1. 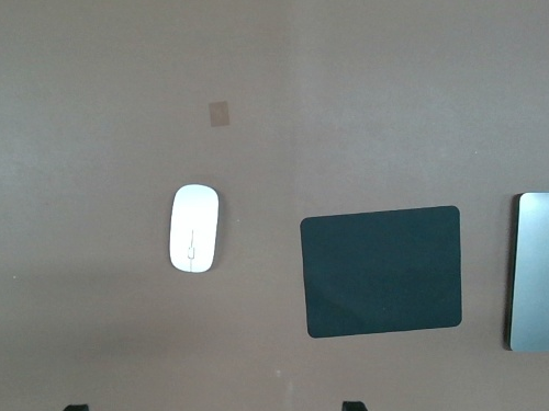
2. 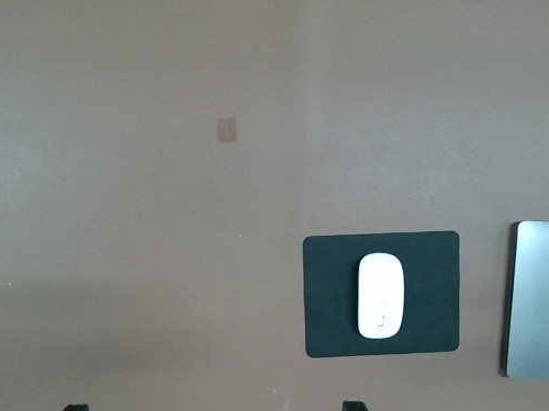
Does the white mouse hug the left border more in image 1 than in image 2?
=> yes
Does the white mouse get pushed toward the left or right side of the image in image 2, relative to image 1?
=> right
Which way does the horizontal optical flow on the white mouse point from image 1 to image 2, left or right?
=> right
